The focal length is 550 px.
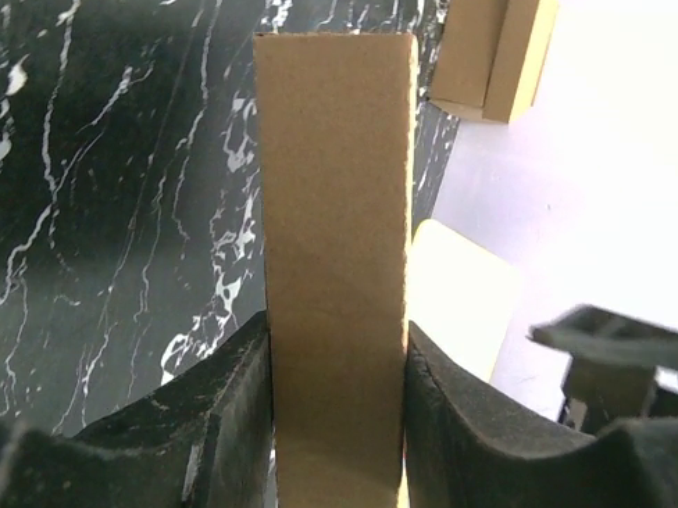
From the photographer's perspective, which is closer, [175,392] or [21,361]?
[175,392]

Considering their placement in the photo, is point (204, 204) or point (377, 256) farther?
point (204, 204)

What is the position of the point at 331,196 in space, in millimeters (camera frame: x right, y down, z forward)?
(-2, -12, 111)

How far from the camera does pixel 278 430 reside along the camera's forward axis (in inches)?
5.14

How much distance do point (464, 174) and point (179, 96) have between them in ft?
2.13

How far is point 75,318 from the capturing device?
223mm

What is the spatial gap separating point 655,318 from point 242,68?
695 millimetres

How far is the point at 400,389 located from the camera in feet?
0.40

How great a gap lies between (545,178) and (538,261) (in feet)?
0.41

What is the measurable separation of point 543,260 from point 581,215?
83 millimetres

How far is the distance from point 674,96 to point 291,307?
0.84 m

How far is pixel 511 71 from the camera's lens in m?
0.56

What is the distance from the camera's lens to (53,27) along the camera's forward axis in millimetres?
178

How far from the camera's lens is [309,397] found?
0.13 m

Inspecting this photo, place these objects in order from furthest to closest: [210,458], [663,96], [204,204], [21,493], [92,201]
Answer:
1. [663,96]
2. [204,204]
3. [92,201]
4. [210,458]
5. [21,493]

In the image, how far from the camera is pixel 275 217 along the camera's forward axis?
114 mm

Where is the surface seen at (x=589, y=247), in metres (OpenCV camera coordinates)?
(0.359, -0.009, 0.774)

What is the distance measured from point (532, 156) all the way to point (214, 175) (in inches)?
25.23

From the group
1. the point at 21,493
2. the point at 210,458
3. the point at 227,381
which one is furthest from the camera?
the point at 227,381

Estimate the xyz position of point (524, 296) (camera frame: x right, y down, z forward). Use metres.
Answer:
(0.271, 0.062, 0.793)

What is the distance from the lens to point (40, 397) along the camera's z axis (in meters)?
0.22

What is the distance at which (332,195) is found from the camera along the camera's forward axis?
11.1 centimetres

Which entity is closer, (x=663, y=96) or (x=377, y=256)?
(x=377, y=256)
